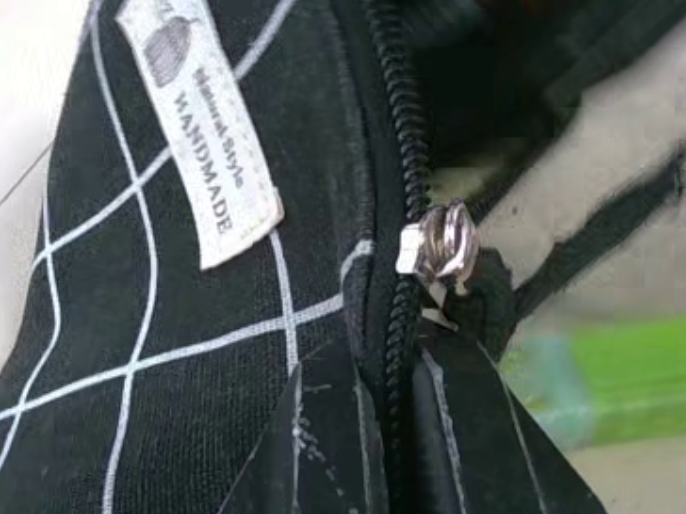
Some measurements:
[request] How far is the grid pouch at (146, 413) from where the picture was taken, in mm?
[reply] 122 millimetres or so.
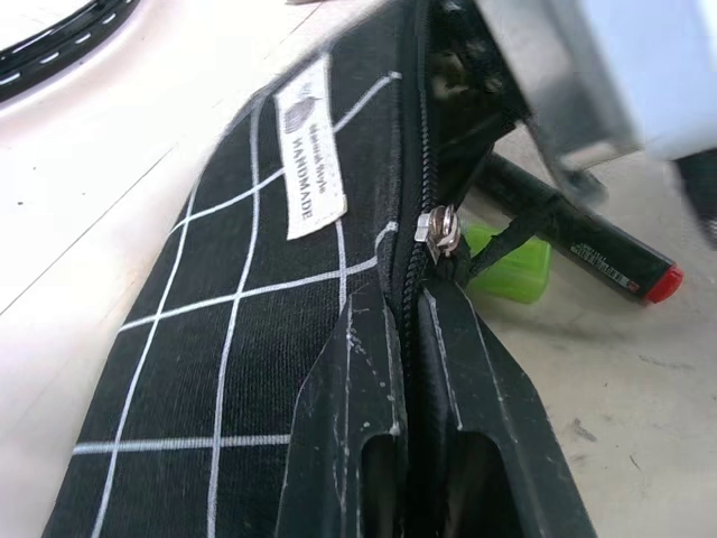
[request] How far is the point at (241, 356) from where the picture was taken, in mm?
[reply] 117 millimetres or so.
